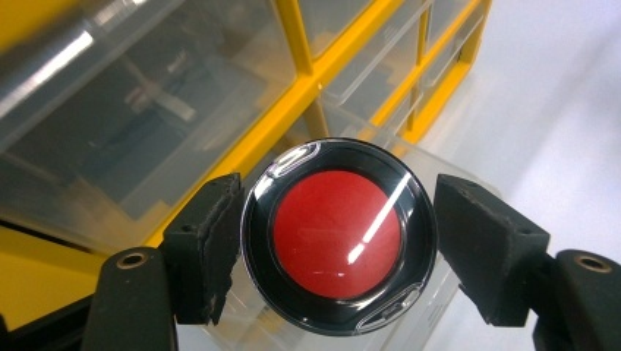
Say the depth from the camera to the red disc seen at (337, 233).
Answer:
8.3cm
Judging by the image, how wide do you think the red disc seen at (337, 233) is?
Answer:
3.3cm
